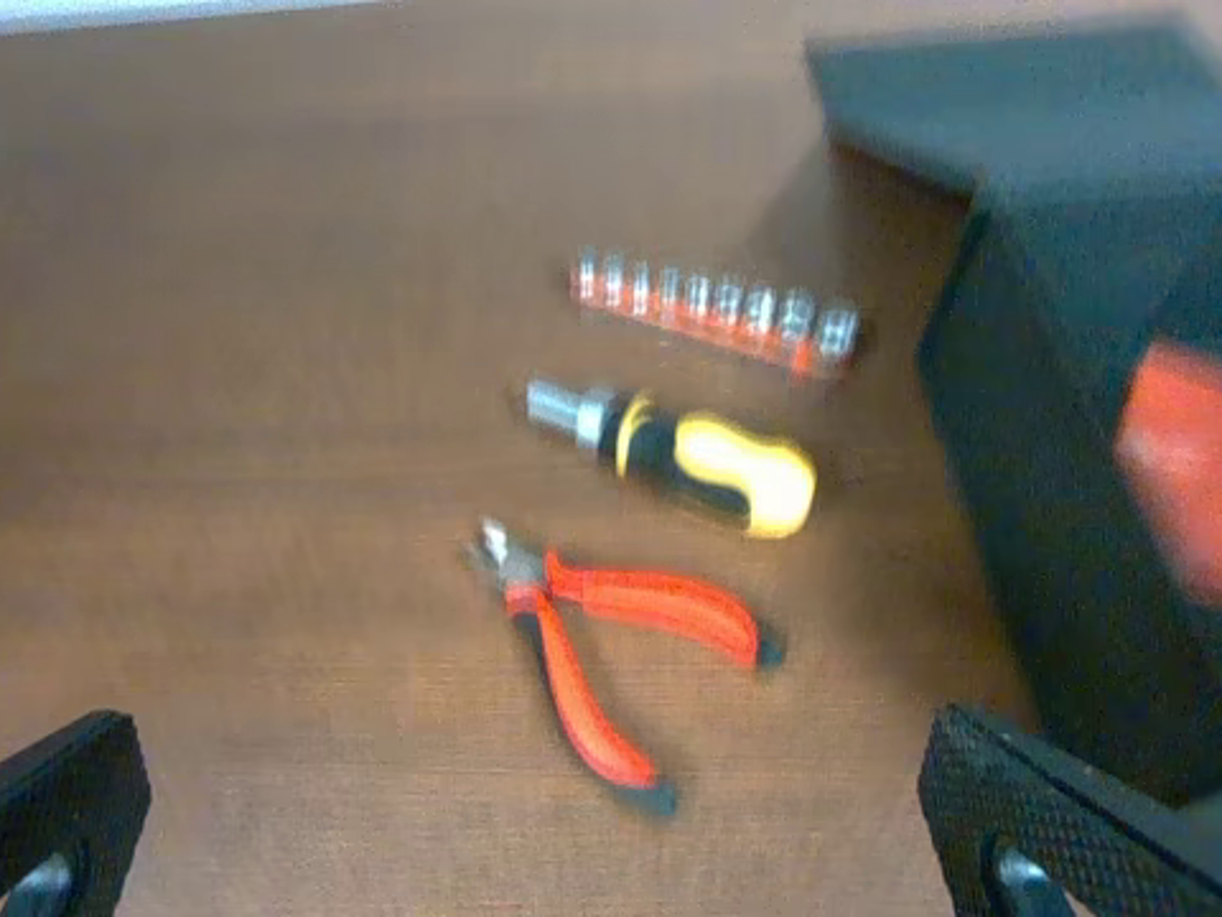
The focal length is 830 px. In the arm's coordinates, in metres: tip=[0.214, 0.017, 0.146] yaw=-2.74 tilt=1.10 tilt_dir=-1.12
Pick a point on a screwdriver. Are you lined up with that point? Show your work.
Screwdriver: at (731, 469)
Spot straight below the gripper: below the image
Offset right in the image ≈ 0.053 m
Offset up in the image ≈ 0.132 m
Image right, in the arm's axes = (cos(yaw), sin(yaw)) = (cos(-2.74), sin(-2.74)) = (-0.920, -0.391)
Image up, in the arm's axes = (-sin(yaw), cos(yaw)) = (0.391, -0.920)
Move = offset right × image right + offset up × image up = 0.053 × (-0.920, -0.391) + 0.132 × (0.391, -0.920) = (0.003, -0.142) m
Target = tip + move = (0.214, 0.017) + (0.003, -0.142) = (0.217, -0.125) m
Length of the move = √(0.003² + (-0.142)²) = 0.142 m
Lined up (within 0.02 m)? 0.142 ≥ 0.02, so no
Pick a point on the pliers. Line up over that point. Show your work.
Pliers: at (670, 602)
Spot straight below the gripper: below the image
Offset right in the image ≈ 0.030 m
Offset up in the image ≈ 0.093 m
Image right, in the arm's axes = (cos(yaw), sin(yaw)) = (cos(-2.74), sin(-2.74)) = (-0.920, -0.391)
Image up, in the arm's axes = (-sin(yaw), cos(yaw)) = (0.391, -0.920)
Move = offset right × image right + offset up × image up = 0.030 × (-0.920, -0.391) + 0.093 × (0.391, -0.920) = (0.009, -0.097) m
Target = tip + move = (0.214, 0.017) + (0.009, -0.097) = (0.223, -0.080) m
Length of the move = √(0.009² + (-0.097)²) = 0.097 m
Already lined up (within 0.02 m)? 0.097 ≥ 0.02, so no
